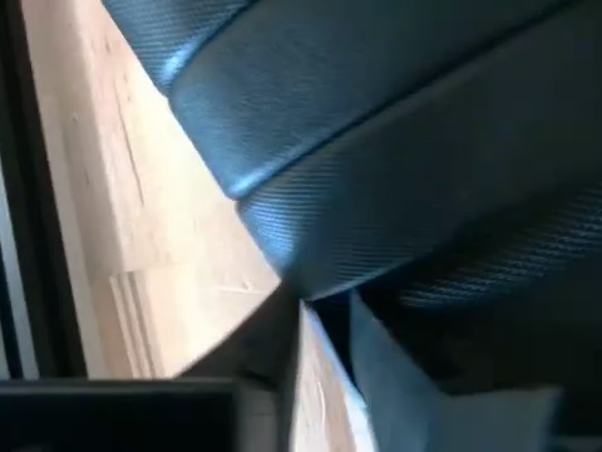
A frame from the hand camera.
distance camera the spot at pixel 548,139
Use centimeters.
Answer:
8.1 cm
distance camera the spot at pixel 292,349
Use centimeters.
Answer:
7.7 cm
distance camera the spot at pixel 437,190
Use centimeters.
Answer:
8.7 cm
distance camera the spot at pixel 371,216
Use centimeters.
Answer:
9.1 cm
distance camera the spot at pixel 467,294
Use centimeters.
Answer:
8.9 cm
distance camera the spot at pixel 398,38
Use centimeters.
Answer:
8.4 cm
